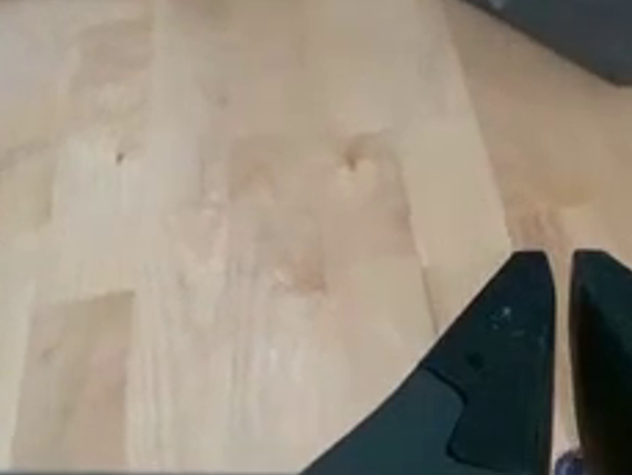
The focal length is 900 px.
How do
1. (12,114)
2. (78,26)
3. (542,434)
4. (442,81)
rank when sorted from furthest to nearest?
(78,26) > (12,114) > (442,81) > (542,434)

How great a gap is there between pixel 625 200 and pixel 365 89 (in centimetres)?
16.7

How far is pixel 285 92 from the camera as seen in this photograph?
0.535 m

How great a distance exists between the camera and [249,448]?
0.400 metres

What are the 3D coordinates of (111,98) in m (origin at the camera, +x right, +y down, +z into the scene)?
(-0.119, -0.084, 0.555)

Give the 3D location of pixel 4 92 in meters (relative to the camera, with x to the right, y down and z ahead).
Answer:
(-0.185, -0.089, 0.573)

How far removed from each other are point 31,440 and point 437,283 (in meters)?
0.190

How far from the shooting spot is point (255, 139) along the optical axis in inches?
20.25

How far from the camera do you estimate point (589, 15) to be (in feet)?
1.538

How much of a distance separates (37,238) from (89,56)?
0.144m

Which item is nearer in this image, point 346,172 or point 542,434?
point 542,434

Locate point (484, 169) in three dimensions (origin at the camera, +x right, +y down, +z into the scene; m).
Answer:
(0.091, -0.036, 0.473)

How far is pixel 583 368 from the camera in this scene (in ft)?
0.308

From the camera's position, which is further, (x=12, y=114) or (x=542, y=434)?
(x=12, y=114)

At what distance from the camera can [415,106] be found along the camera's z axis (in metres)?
0.510

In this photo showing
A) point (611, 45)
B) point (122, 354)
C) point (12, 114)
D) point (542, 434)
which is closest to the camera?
point (542, 434)

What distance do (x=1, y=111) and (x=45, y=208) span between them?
9.2cm

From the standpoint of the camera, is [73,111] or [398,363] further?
[73,111]

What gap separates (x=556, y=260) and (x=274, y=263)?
13.9cm

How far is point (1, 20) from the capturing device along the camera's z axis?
24.35 inches

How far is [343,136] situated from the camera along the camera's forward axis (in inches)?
19.88

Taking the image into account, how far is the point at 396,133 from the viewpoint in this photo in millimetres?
500

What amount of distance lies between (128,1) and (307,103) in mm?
168
